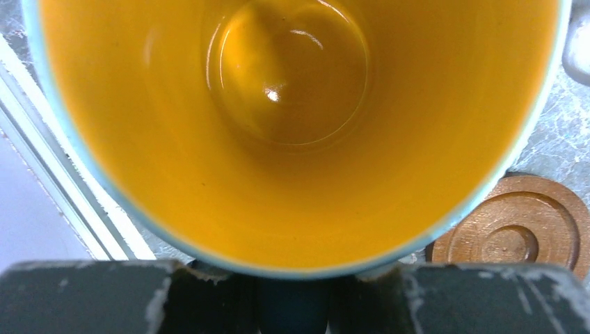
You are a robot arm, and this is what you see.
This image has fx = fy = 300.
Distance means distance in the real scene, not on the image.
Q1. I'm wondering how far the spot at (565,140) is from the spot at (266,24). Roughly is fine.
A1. 8 inches

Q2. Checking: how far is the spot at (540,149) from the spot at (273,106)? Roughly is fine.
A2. 7 inches

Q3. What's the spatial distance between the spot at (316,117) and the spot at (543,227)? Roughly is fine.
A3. 7 inches

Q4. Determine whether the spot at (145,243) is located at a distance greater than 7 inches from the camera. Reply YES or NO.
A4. YES

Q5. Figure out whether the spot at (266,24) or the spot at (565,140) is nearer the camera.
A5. The spot at (266,24)

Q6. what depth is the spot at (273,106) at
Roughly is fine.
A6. 6 inches

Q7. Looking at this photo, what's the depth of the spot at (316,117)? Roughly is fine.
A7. 6 inches

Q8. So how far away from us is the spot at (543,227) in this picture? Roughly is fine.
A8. 8 inches

